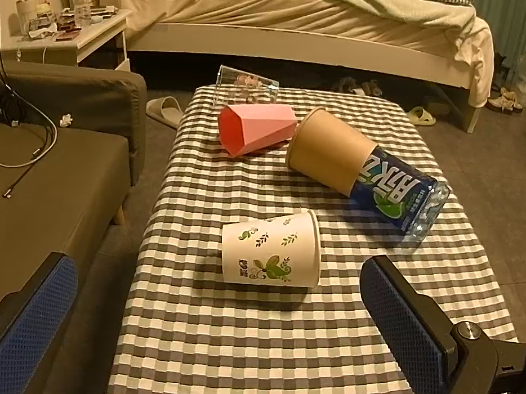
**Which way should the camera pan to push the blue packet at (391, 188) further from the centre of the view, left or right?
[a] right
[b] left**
[b]

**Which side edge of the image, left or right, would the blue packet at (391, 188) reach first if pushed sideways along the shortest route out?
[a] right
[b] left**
[a]

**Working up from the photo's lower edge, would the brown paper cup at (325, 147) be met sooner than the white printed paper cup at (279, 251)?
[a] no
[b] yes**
[a]

